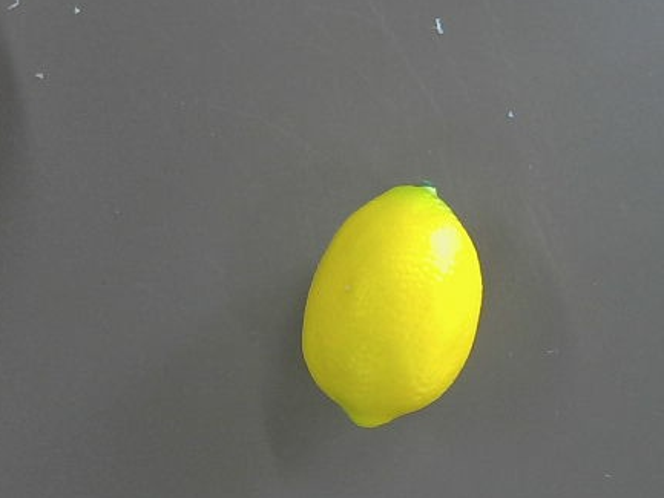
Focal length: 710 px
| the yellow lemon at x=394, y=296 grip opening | 77 millimeters |
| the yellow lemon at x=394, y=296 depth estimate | 247 millimeters |
